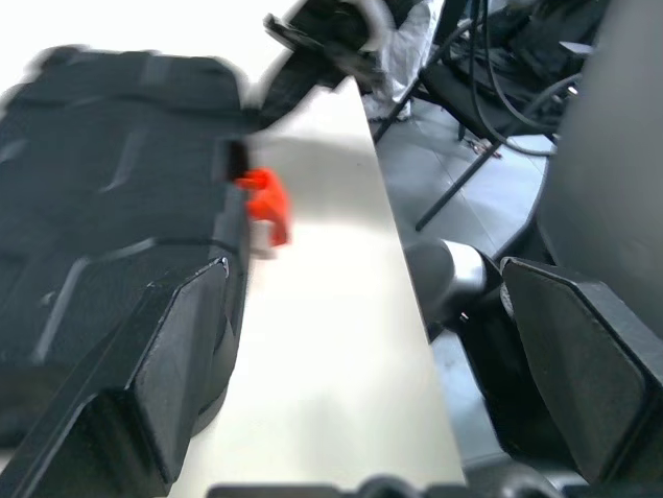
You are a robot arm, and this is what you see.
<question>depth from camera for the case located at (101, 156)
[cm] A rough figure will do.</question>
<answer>Estimated at 20 cm.</answer>
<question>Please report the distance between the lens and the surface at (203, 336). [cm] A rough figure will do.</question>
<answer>Roughly 9 cm from the viewpoint.</answer>
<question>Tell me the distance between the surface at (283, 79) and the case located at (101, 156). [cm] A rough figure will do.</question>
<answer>12 cm</answer>
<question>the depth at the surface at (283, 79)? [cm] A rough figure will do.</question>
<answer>It's roughly 26 cm from the lens.</answer>
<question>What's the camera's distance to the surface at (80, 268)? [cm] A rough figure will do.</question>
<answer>Somewhere near 15 cm.</answer>
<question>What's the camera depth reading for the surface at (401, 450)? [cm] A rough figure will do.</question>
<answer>I'd say 18 cm.</answer>
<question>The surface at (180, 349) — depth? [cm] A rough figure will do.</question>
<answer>Looks like 7 cm.</answer>
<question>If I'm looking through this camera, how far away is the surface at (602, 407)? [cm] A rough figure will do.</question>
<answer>Roughly 7 cm from the viewpoint.</answer>
